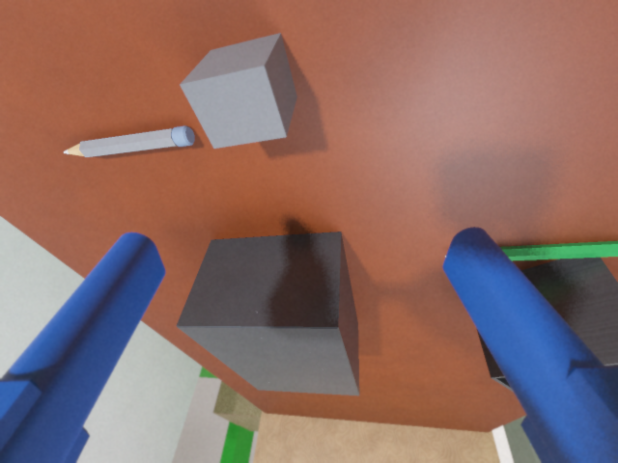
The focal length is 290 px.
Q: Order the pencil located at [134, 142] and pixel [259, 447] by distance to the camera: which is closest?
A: the pencil located at [134, 142]
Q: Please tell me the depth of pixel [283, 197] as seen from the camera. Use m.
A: approx. 0.195 meters
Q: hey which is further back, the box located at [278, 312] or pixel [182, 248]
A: pixel [182, 248]
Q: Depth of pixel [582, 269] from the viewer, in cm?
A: approx. 20.2 centimeters
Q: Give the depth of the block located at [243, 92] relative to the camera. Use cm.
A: approx. 10.7 centimeters
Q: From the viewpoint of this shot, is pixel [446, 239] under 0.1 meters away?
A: no
